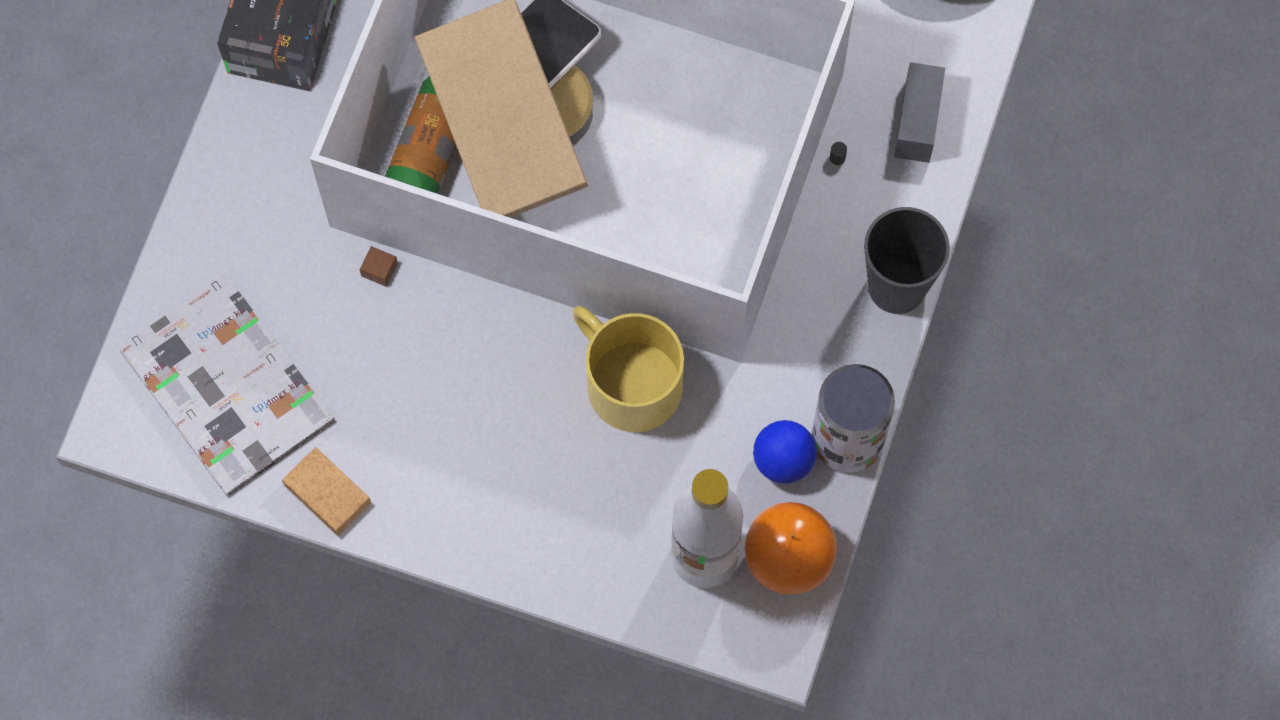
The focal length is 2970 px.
**Question:** Distance from camera to the box seen at <326, 491>: does it exceed 4.6 meters?
**Answer:** No.

**Question:** How far is the mug seen at <632, 369> from where the picture was taken?
**Answer:** 2.69 meters.

**Question:** From this vantage point, how far off is the spot at <195, 433>?
**Answer:** 2.67 meters.

**Question:** Along the viewing direction, how far away is the book seen at <226, 385>?
**Answer:** 2.68 meters.

**Question:** Does the camera see the can seen at <852, 417> at a greater distance than the spot at <1245, 210>?
**Answer:** No.

**Question:** Camera-to-spot at <604, 42> range?
**Answer:** 2.79 meters.

**Question:** which of the spot at <755, 220> and the spot at <274, 598> does the camera see from farther away
**Answer:** The spot at <274, 598>.

**Question:** Find the distance between the can seen at <852, 417> and the mug seen at <632, 369>.
**Answer:** 0.24 meters.

